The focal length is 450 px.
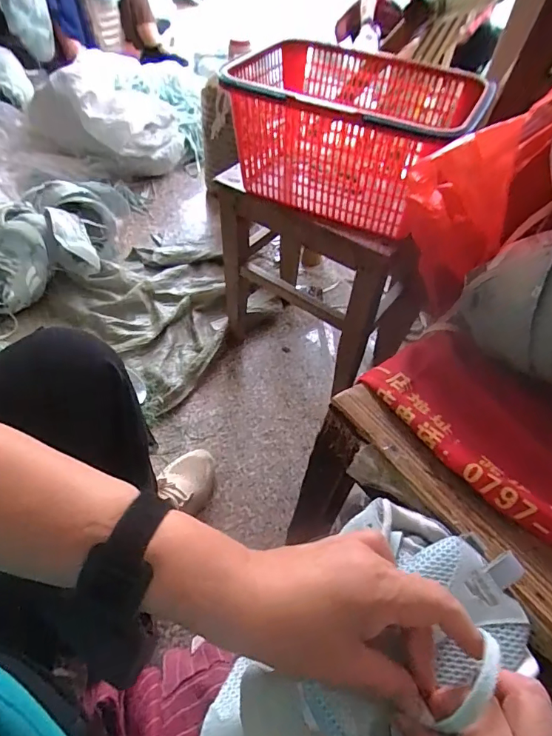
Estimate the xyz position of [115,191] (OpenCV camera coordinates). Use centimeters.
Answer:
(-45.4, -49.8, 128.2)

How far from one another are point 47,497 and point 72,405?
8.60 inches

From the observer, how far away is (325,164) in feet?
2.005

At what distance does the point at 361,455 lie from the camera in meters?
0.399

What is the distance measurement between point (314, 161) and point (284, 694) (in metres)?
0.592

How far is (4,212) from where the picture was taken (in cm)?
105.6

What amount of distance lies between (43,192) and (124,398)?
3.051 feet

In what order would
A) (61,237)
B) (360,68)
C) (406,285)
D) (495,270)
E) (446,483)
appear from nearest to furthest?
(446,483) < (495,270) < (360,68) < (406,285) < (61,237)

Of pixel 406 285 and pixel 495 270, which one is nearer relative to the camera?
pixel 495 270

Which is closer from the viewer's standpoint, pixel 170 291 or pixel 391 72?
pixel 391 72

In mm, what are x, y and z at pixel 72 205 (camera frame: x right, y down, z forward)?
(-524, -418, 1168)

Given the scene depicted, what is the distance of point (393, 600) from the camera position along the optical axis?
23.5 cm

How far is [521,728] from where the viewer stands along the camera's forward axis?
22.6cm

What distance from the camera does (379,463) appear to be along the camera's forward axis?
1.303ft

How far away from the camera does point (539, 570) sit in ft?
1.126

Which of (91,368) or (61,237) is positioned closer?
(91,368)

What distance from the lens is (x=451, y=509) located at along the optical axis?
366mm

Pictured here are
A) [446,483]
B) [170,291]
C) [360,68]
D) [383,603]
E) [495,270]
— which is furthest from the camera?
[170,291]

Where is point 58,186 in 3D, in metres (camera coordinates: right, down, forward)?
(-0.545, -0.452, 1.135)

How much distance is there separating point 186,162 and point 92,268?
0.637 metres

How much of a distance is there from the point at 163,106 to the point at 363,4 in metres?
0.956

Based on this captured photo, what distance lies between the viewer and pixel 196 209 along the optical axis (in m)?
1.415

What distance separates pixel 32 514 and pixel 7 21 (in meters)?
2.281
